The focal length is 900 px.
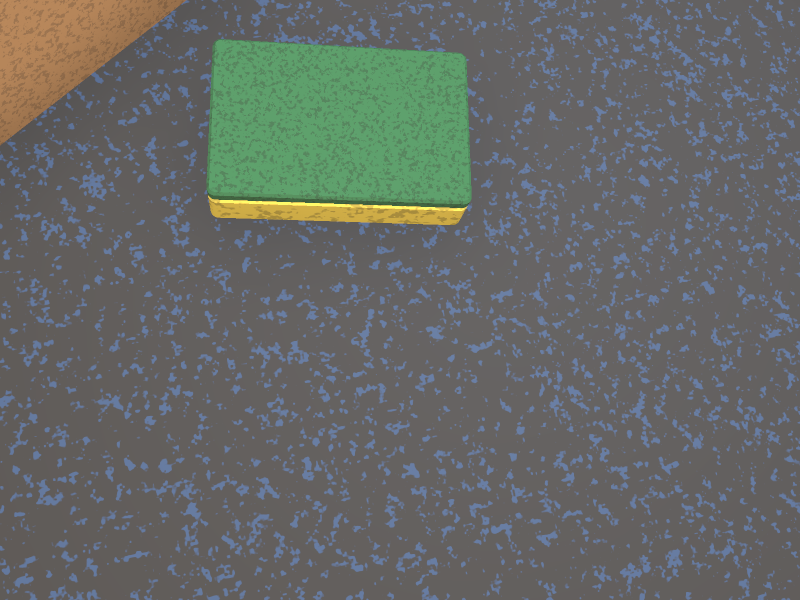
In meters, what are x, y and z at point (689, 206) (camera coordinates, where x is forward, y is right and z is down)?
(0.380, 0.122, -0.039)

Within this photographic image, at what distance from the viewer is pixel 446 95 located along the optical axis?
0.35 m

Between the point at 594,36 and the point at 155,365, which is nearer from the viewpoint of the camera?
the point at 155,365

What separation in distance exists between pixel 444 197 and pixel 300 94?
67 mm

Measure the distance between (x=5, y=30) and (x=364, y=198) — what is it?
0.13 meters

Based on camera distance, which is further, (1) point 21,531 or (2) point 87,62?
(2) point 87,62

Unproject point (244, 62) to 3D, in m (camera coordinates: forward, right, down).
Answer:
(0.342, -0.059, -0.090)

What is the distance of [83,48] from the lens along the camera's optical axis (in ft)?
1.12

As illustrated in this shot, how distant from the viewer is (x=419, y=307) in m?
0.35

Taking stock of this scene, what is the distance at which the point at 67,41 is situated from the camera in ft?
1.09

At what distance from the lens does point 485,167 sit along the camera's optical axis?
0.37m

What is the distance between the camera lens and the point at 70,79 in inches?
13.85

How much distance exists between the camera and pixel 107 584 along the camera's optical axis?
31.2 cm

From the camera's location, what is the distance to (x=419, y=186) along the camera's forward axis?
33.8 centimetres

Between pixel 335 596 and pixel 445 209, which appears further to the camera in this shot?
pixel 445 209

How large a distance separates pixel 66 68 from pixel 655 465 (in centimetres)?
27.2

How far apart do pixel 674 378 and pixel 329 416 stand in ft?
0.45

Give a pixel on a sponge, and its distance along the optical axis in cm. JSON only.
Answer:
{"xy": [338, 133], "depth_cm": 34.0}
